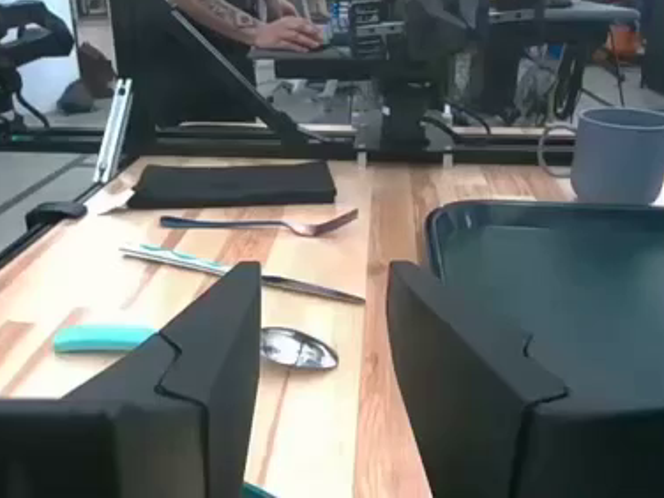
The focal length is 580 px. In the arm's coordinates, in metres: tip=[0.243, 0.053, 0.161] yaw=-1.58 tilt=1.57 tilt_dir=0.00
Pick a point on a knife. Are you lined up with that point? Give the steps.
Knife: pixel (147, 251)
Spot straight below the gripper: below the image
Gap right in the image: about -0.119 m
Gap up in the image: about 0.360 m
Image right, in the arm's axes = (cos(yaw), sin(yaw)) = (cos(-1.58), sin(-1.58)) = (-0.009, -1.000)
Image up, in the arm's axes = (-sin(yaw), cos(yaw)) = (1.000, -0.009)
Move = gap right * image right + gap up * image up = -0.119 * (-0.009, -1.000) + 0.360 * (1.000, -0.009) = (0.361, 0.116) m
Target = tip + move = (0.243, 0.053) + (0.361, 0.116) = (0.604, 0.169) m
Distance to move = sqrt(0.361^2 + 0.116^2) = 0.379 m
Lined up (within 0.02 m)? 0.379 >= 0.02, so no
